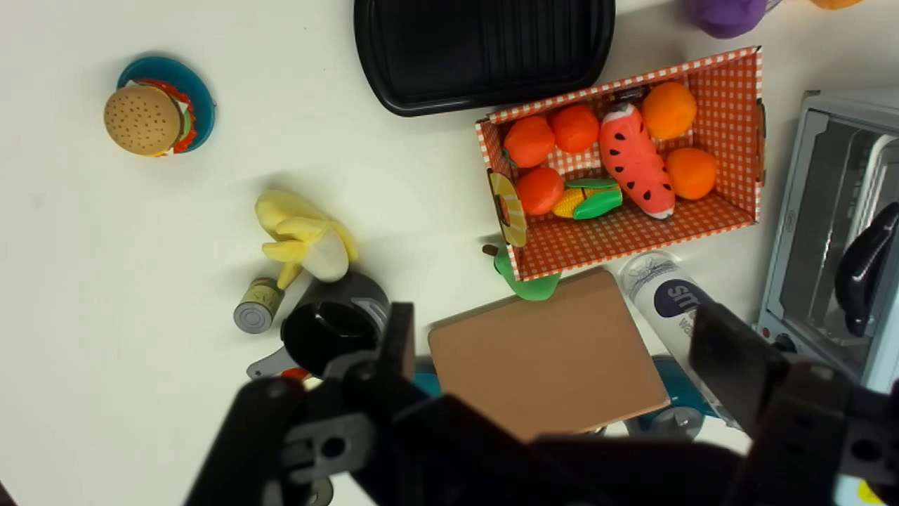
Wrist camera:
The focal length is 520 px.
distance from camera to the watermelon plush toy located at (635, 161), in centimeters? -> 54.9 cm.
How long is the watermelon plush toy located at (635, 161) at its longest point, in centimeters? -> 13.5 cm.
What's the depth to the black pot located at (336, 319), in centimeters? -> 65.6 cm.
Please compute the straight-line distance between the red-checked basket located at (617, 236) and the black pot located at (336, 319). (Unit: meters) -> 0.357 m.
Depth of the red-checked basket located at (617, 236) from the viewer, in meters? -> 0.569 m.
